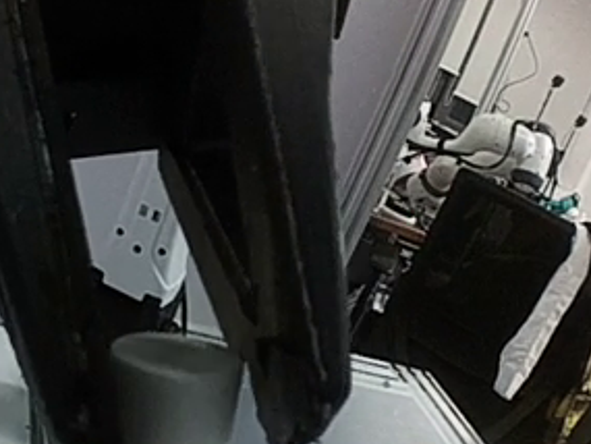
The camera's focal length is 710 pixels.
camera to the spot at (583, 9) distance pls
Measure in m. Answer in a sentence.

The spot at (583, 9) has a depth from the camera of 4.62 metres.

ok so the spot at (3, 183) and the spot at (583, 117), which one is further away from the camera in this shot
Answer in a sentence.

Of the spot at (3, 183) and the spot at (583, 117), the one sitting further away is the spot at (583, 117).

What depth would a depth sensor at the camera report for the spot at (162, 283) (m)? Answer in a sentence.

From where the picture was taken, the spot at (162, 283) is about 0.50 metres away.

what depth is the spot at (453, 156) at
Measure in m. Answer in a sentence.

The spot at (453, 156) has a depth from the camera of 2.26 metres.

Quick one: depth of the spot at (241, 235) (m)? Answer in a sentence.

The spot at (241, 235) has a depth from the camera of 0.10 metres.

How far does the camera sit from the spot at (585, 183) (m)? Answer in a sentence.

The distance between the lens and the spot at (585, 183) is 5.07 metres.

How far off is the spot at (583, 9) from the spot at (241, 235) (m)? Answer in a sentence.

The distance separating the spot at (241, 235) and the spot at (583, 9) is roughly 5.19 metres.

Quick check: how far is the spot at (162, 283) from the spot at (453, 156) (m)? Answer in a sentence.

The real-world distance between the spot at (162, 283) and the spot at (453, 156) is approximately 1.88 metres.

